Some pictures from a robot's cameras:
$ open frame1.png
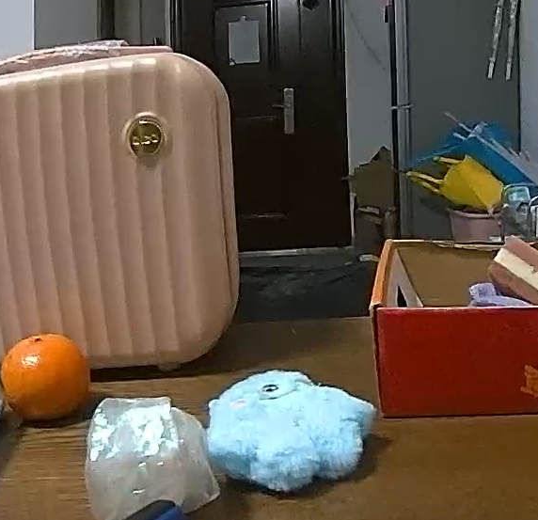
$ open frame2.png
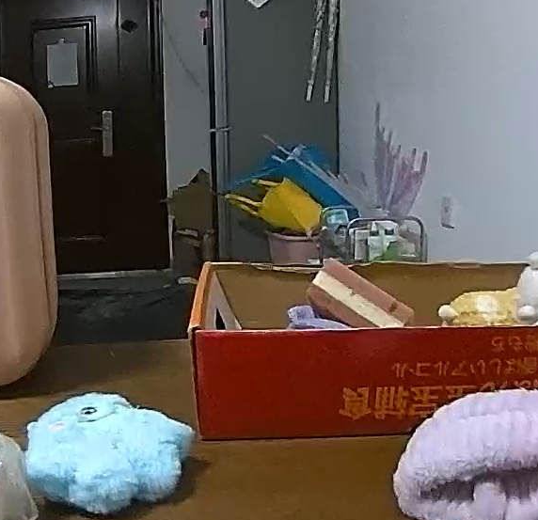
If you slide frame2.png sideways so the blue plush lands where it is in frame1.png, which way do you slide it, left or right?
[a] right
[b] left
[a]
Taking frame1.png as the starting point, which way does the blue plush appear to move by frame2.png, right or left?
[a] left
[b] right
[a]
